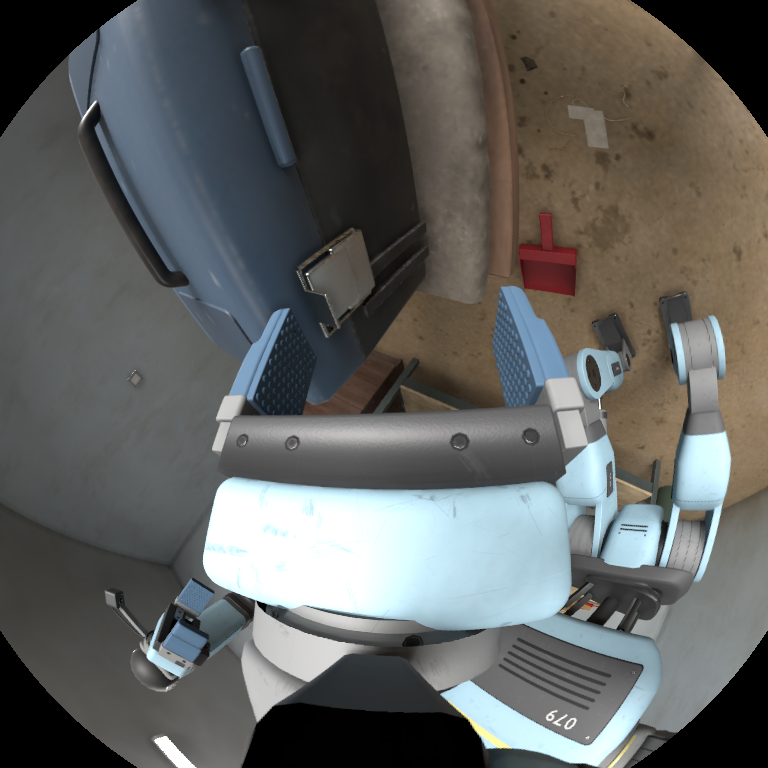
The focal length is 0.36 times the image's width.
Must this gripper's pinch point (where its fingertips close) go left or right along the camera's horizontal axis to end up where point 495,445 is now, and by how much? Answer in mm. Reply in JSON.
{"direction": "right", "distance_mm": 20}

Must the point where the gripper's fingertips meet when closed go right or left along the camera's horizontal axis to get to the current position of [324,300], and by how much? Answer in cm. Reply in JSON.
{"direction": "left", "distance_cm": 3.7}

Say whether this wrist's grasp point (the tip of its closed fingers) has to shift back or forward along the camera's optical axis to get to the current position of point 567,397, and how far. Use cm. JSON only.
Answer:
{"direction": "back", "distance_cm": 6.1}

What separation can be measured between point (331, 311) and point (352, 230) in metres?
0.056

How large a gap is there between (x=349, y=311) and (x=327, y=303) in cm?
4.2

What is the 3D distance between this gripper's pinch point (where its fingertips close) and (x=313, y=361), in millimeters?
50

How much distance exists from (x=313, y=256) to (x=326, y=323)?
39mm

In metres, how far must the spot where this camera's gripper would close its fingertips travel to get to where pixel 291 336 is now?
0.050

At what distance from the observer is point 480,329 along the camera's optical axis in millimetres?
1281

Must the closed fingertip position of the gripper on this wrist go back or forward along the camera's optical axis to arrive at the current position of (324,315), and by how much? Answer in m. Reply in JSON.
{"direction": "forward", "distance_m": 0.019}

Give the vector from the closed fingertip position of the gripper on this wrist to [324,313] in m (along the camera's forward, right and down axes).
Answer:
(0.017, -0.039, -0.011)

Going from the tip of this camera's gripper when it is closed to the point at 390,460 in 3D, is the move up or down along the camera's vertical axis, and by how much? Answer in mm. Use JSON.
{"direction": "down", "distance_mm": 46}

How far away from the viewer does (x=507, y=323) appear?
0.101m

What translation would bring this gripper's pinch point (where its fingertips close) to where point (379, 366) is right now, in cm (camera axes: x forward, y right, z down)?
(174.3, -3.7, -9.1)

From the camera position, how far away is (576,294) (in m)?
0.824

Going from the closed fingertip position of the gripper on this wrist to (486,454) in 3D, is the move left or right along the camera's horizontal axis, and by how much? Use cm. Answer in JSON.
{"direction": "right", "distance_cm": 1.8}

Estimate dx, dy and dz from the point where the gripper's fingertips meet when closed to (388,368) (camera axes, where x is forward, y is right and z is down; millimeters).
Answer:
(1718, 24, -76)

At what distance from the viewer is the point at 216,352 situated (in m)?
1.695

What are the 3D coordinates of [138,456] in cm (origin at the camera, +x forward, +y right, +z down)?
(132.5, -170.7, 50.4)

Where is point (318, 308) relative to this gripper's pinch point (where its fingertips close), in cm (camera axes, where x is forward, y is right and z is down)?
(1.7, -4.2, -1.4)
